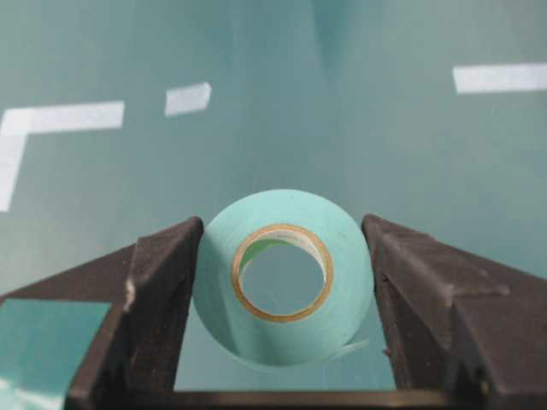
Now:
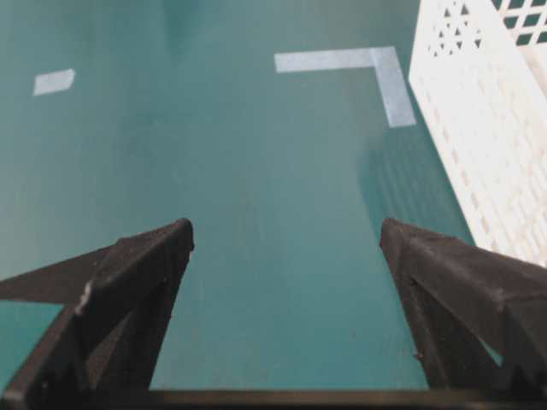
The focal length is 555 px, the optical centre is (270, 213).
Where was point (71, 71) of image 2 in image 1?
[207, 86]
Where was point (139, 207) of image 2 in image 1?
[295, 264]
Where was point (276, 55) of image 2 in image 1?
[455, 70]
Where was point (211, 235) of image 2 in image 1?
hidden
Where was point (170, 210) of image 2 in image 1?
hidden
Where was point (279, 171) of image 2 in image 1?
[469, 225]
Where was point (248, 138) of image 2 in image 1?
[425, 179]
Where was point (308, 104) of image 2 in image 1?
[499, 136]
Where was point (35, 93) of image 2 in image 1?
[167, 112]
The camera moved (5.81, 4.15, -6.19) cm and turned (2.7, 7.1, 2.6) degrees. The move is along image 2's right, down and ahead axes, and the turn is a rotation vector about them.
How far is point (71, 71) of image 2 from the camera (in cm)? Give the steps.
Match in image 1: (207, 86)
Lens distortion: small
With the camera's turn undone = (207, 86) rotated by (-2.7, -7.1, -2.6) degrees = (132, 115)
Parallax in x = 132 − 71 = 61 px
Pixels from centre = 132 − 270 = -138 px
Depth = (focal length × move right − pixels from centre × move ahead) / parallax = (555 × 5.81 − (-138) × (-6.19)) / 61 = (3224.55 − 854.22) / 61 = 2370.33 / 61 = 38.9 cm
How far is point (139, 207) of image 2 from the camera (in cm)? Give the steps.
Match in image 1: (295, 264)
Lens distortion: small
With the camera's turn undone = (295, 264) rotated by (-2.7, -7.1, -2.6) degrees = (229, 291)
Parallax in x = 229 − 139 = 90 px
Pixels from centre = 229 − 270 = -41 px
Depth = (focal length × move right − pixels from centre × move ahead) / parallax = (555 × 5.81 − (-41) × (-6.19)) / 90 = (3224.55 − 253.79) / 90 = 2970.76 / 90 = 33.0 cm
